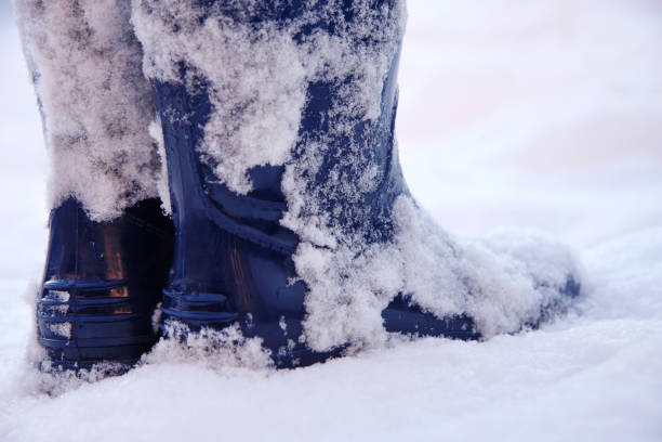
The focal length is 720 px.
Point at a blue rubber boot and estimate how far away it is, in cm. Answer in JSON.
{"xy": [102, 285], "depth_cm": 49.5}
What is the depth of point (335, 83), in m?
0.471
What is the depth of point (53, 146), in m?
0.496
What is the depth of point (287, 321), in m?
0.474
